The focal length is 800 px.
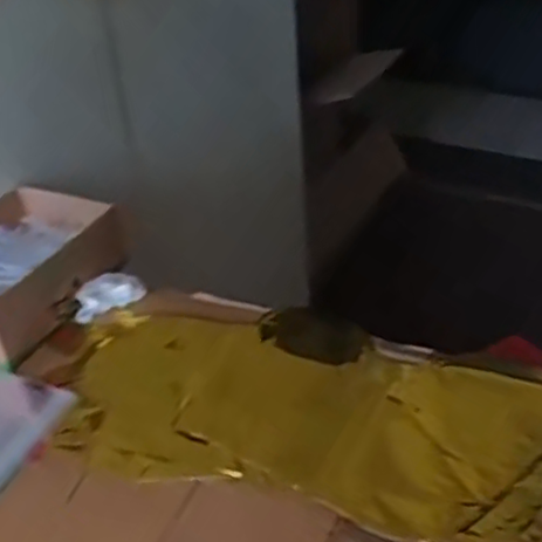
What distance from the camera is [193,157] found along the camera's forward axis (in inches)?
47.51

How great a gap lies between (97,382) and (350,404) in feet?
0.71

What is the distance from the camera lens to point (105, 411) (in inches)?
25.75

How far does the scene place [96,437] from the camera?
24.25 inches

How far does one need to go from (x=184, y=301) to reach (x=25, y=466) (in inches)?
8.90

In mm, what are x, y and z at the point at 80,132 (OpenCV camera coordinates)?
(-244, -177, 1009)

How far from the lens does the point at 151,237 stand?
1.27 metres

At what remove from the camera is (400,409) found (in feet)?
2.00

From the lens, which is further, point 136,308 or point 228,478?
point 136,308

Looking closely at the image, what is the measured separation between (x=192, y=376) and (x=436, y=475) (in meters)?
0.22

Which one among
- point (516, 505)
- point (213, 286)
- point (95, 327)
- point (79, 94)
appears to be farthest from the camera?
point (213, 286)

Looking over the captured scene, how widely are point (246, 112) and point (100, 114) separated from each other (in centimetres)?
34.1

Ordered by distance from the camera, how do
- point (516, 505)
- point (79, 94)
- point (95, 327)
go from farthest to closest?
point (79, 94), point (95, 327), point (516, 505)

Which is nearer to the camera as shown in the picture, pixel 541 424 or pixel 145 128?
pixel 541 424

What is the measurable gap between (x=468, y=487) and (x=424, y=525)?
0.157 feet

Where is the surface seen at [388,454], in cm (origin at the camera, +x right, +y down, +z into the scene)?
(8.6, 13.5, 58.7)

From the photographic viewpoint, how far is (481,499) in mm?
560

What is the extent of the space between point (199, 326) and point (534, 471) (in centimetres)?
30.4

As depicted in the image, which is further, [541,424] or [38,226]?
[38,226]

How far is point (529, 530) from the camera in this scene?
1.756 ft

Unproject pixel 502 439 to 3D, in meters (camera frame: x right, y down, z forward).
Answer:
(0.170, 0.124, 0.593)

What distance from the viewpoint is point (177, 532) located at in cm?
53.8

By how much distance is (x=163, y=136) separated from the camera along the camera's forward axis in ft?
3.86
